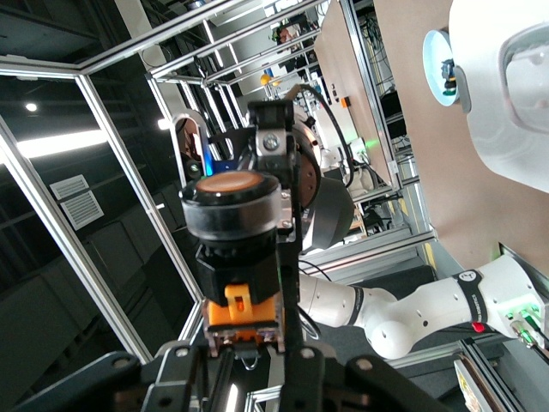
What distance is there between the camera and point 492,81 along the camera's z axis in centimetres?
37.1

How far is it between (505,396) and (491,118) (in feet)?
4.91

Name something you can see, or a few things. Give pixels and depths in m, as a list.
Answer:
- switch (241,249): 0.117 m

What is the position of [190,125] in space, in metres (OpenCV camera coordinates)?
(-0.057, -0.053, 0.217)

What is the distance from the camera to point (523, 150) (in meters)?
0.36

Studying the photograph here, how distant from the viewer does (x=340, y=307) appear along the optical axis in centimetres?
81.5

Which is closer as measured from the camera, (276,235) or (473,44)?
(276,235)

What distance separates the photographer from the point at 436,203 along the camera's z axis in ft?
4.27

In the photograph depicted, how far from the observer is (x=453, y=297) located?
0.78 metres

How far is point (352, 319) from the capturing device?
833 mm

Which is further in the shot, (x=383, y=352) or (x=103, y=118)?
(x=103, y=118)

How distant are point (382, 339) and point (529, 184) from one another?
0.49 m

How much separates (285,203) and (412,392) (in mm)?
98

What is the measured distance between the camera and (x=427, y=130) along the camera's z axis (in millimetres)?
1114

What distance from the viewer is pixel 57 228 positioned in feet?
3.18

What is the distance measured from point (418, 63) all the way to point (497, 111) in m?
0.71

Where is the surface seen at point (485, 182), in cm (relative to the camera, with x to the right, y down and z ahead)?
(52.3, -6.3, 82.6)
